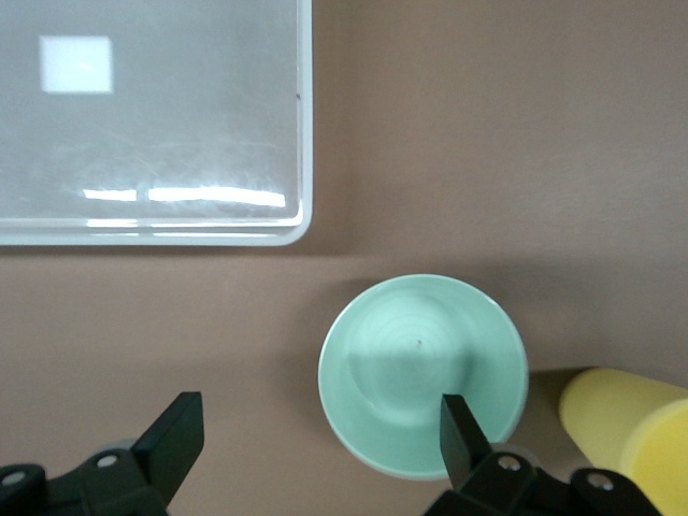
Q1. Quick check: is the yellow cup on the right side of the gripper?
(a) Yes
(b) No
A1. (a) Yes

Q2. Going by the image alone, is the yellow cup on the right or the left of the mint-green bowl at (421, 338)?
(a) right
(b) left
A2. (a) right

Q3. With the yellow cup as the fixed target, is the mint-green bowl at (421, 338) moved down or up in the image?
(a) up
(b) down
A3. (b) down

